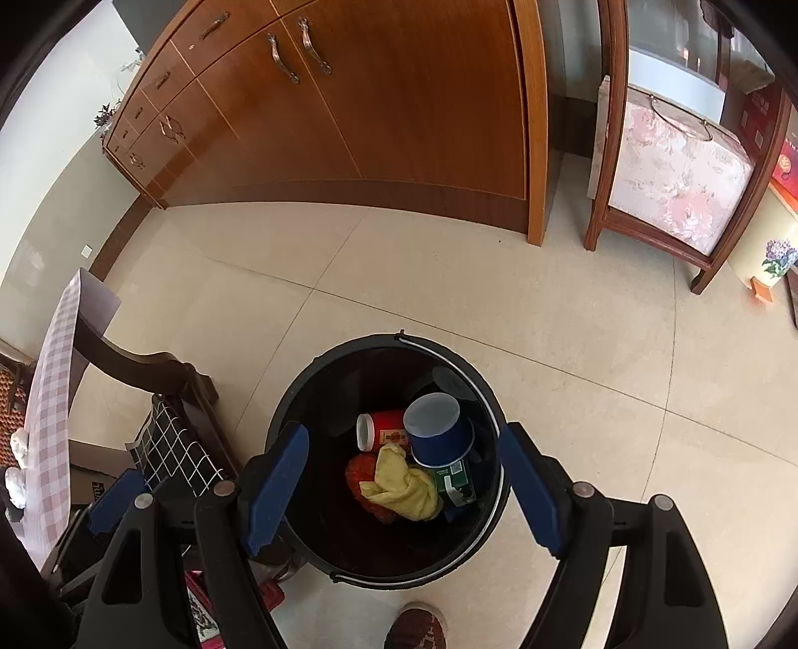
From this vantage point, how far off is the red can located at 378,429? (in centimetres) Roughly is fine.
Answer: 38 cm
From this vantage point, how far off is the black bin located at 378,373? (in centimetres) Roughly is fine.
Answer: 35 cm
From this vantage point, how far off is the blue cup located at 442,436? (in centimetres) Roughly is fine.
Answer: 32 cm
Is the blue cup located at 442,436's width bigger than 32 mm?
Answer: yes
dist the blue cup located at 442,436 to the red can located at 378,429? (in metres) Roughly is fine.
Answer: 0.10 m
